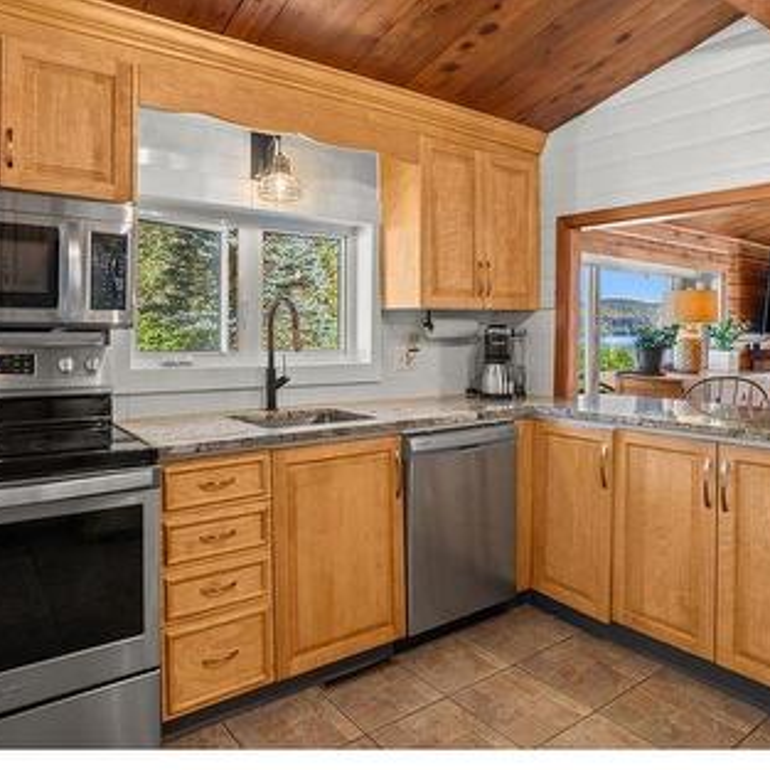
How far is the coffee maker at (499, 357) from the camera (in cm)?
328.3
